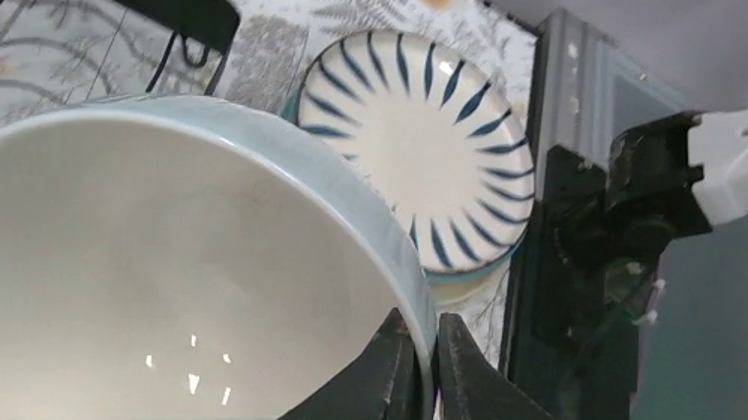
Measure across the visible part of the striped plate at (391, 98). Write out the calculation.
Actual span ≈ 20.2 cm
Opposite edges: (342, 41), (516, 242)
Span in the image = √((516 - 342)² + (242 - 41)²) = 266 px
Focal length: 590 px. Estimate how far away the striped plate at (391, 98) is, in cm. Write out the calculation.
Depth = focal length · actual span / span in the image = 590 · 20.2 / 266 = 44.8 cm
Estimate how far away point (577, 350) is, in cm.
48.9
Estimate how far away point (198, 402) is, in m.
0.164
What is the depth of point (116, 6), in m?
0.402
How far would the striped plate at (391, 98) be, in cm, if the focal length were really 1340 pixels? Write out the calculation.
Depth = focal length · actual span / span in the image = 1340 · 20.2 / 266 = 101.8 cm
